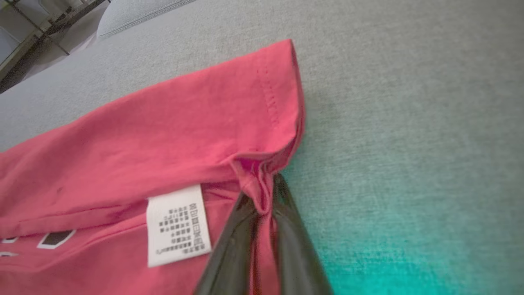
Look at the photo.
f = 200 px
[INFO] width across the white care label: 1.1 inches
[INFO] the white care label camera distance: 3.5 inches
